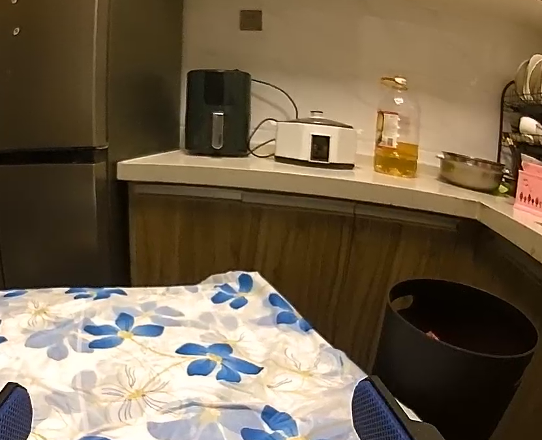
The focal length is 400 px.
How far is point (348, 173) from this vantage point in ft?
3.796

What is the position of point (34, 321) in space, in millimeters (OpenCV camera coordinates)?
(-317, 133, 455)

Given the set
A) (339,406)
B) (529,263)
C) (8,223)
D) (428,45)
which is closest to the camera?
(339,406)

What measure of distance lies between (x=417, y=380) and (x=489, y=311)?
220 millimetres

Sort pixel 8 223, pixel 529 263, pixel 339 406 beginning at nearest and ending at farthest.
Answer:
pixel 339 406
pixel 529 263
pixel 8 223

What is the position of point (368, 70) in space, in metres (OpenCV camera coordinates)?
(0.399, -0.589, 1.465)

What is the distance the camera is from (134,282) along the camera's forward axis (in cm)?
113.2

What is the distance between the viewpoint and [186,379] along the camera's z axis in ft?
1.270

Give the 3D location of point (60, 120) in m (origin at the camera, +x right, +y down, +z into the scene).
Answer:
(-0.519, -0.270, 0.894)

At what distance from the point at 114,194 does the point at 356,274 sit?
2.279ft

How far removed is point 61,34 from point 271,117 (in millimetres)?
856

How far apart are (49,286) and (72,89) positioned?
0.566 meters

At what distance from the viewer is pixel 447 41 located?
1.402 metres

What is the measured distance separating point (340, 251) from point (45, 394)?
33.18 inches

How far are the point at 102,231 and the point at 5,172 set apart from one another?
0.347 metres

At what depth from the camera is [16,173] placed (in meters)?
0.933

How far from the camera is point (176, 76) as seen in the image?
4.768 ft

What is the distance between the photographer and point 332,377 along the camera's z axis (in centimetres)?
43.8

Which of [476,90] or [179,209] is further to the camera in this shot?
[476,90]

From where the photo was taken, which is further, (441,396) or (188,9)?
(188,9)

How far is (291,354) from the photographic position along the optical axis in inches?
19.25

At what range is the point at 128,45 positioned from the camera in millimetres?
1022

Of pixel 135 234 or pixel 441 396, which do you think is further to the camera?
pixel 135 234
